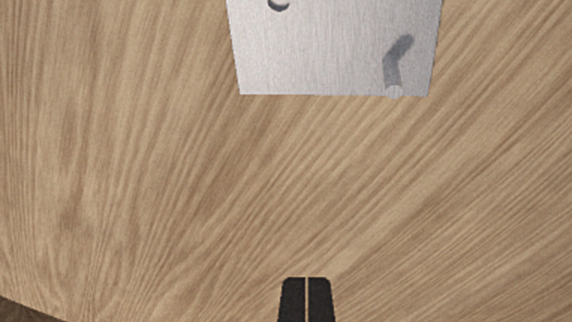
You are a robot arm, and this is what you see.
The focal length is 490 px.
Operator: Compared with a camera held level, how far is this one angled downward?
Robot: 42 degrees
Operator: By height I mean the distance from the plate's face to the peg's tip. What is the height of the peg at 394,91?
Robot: 2 centimeters
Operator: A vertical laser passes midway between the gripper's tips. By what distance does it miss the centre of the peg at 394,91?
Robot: 3 centimeters
